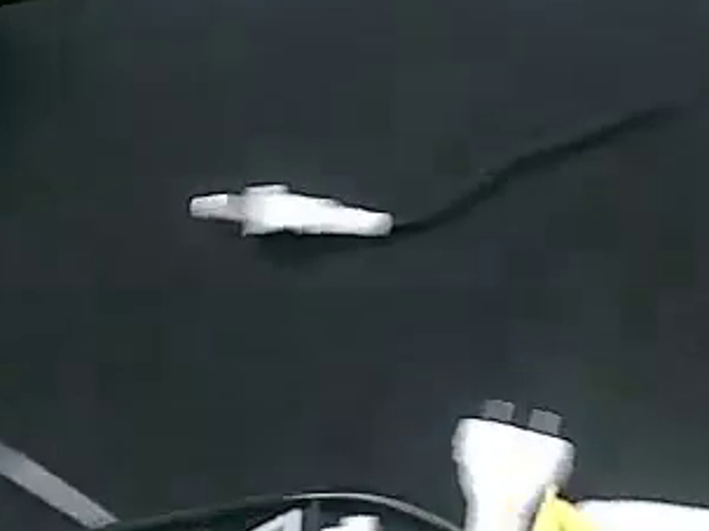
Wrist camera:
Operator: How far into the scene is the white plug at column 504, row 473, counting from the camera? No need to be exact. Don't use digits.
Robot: Two hundred sixty-one millimetres
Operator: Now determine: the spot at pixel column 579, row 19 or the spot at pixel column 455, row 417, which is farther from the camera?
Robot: The spot at pixel column 579, row 19
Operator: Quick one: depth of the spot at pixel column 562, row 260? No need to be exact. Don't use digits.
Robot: Three hundred thirty-three millimetres
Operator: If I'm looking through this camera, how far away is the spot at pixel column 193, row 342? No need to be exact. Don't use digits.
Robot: Three hundred seven millimetres
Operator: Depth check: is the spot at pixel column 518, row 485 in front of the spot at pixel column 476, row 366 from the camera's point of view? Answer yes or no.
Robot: Yes
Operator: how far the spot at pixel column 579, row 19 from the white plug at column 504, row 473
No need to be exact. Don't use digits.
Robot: Two hundred thirty-six millimetres
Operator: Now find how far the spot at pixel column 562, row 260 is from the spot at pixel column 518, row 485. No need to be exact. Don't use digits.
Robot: Ninety-six millimetres
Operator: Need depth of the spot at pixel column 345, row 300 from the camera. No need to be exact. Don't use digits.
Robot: Three hundred twenty millimetres
